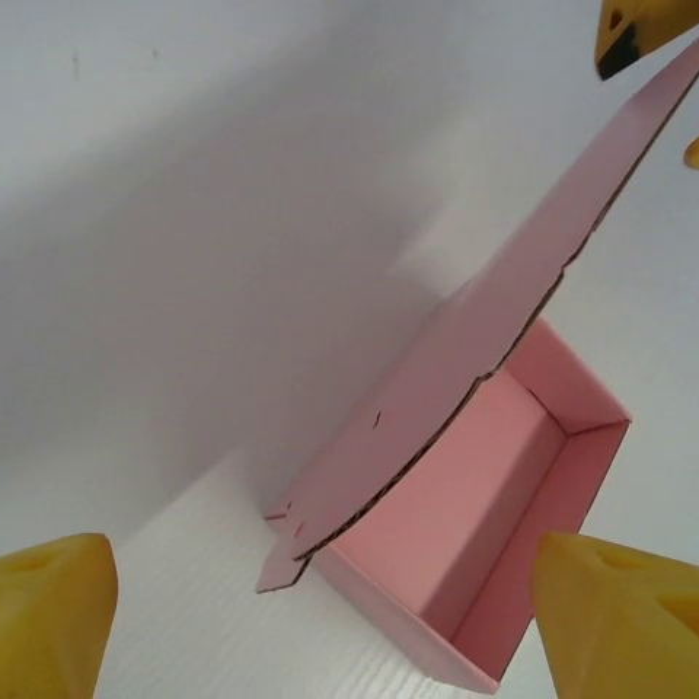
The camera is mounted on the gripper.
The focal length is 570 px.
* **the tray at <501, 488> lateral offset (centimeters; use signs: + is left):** -8.5
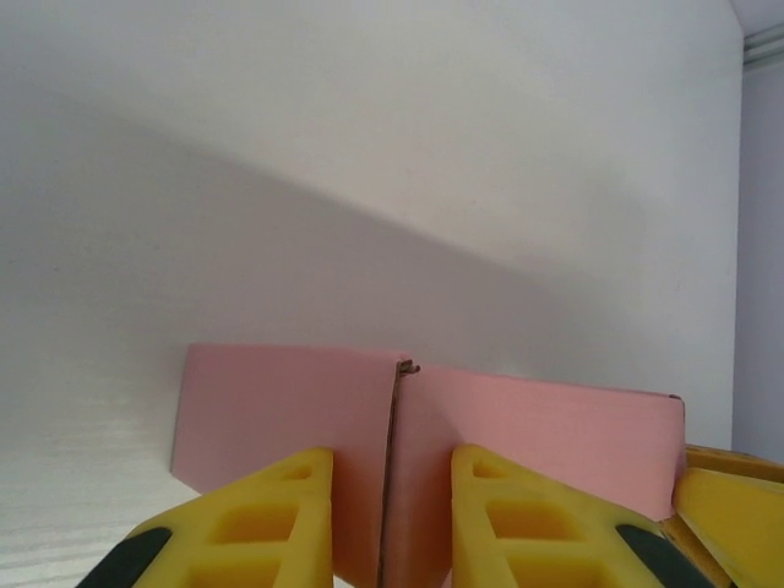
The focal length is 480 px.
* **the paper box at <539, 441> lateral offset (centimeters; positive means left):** -3.1
